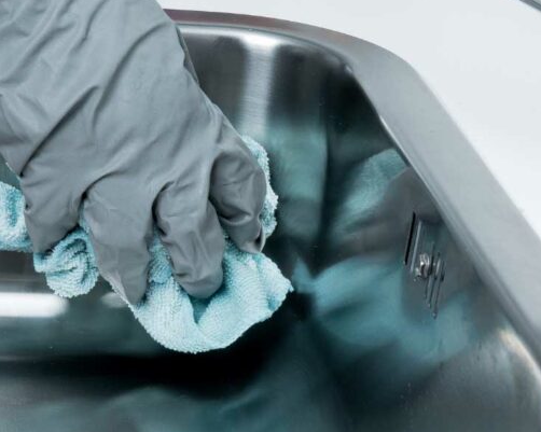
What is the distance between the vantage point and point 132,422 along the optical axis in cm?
81

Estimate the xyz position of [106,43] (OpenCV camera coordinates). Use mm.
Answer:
(-95, -99, 744)

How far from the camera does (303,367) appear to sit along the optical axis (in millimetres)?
870

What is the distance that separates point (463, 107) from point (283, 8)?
192 mm

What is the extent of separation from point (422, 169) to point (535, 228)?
0.08m

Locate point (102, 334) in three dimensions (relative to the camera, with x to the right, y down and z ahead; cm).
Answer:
(-12, 8, 90)

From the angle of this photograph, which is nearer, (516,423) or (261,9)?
(516,423)

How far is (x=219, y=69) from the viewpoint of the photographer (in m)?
0.93

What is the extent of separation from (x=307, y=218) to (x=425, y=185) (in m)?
0.20

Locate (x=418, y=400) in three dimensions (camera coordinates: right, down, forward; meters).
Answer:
(0.08, 0.10, 0.73)

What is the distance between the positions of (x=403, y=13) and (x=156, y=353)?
1.08 ft

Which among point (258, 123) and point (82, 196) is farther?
point (258, 123)

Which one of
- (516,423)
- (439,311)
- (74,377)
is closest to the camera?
(516,423)

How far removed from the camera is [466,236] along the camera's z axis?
692 millimetres

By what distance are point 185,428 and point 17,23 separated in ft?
0.88

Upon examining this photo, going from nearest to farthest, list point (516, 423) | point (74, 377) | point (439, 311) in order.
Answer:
point (516, 423), point (439, 311), point (74, 377)

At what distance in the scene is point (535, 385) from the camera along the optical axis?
1.97 ft

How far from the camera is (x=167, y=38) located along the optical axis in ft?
2.52

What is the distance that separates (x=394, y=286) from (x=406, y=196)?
0.18 ft

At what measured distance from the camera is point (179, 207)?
2.44 feet

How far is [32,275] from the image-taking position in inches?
36.3

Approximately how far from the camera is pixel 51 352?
89 cm
